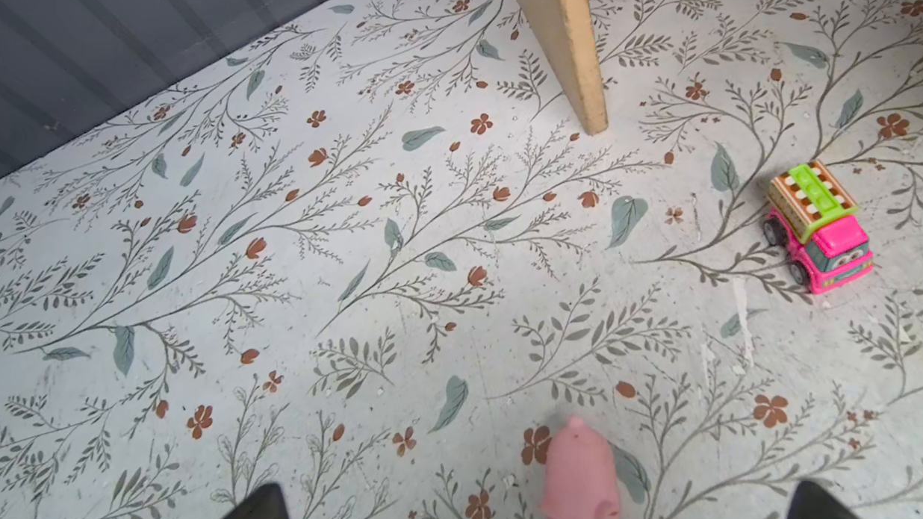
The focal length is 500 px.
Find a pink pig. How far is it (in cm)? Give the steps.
Position in the image: (582, 501)
Edge pixels: (544, 488), (620, 488)
Apparent size = 620 - 544 = 76 px
True size ≈ 3.0 cm
Distance = focal length · true size / apparent size = 500 · 3.0 / 76 = 19.7 cm
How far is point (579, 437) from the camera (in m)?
0.208
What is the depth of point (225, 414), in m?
0.283
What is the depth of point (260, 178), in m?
0.375
